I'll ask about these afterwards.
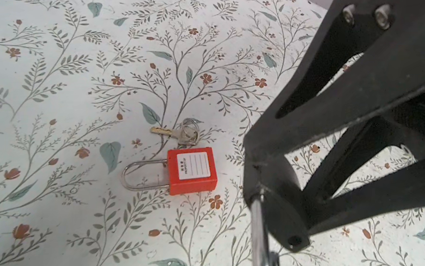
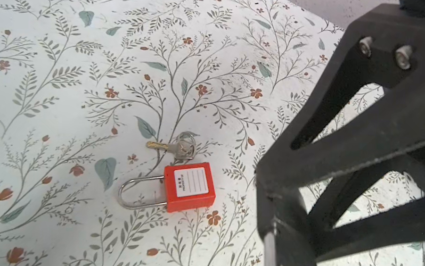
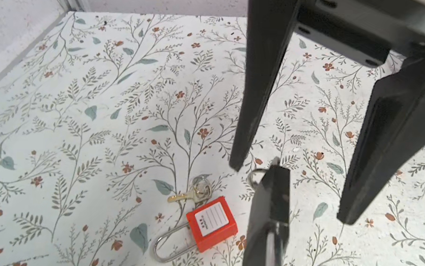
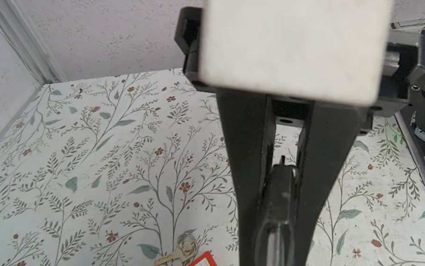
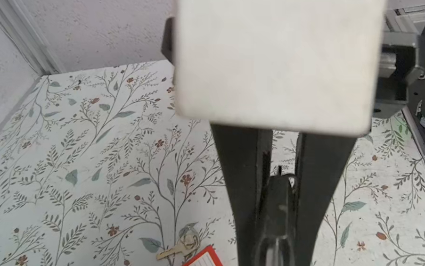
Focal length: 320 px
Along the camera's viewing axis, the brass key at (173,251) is 40.0 centimetres out.
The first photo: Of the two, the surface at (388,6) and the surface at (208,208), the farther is the surface at (208,208).
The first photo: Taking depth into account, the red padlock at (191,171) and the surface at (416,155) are 22.9 centimetres apart.
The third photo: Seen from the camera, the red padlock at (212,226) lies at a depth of 35.1 centimetres.
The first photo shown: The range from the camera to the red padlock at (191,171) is 32.4 centimetres.
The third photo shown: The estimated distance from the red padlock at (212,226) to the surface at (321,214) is 12.3 centimetres.
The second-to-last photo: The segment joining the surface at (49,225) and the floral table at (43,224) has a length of 1.1 centimetres.
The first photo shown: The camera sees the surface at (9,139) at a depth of 34.3 centimetres.
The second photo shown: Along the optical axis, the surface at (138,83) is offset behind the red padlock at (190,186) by 9.0 centimetres.
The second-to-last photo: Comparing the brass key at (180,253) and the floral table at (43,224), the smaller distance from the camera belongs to the brass key.
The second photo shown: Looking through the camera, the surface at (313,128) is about 11.7 centimetres away.
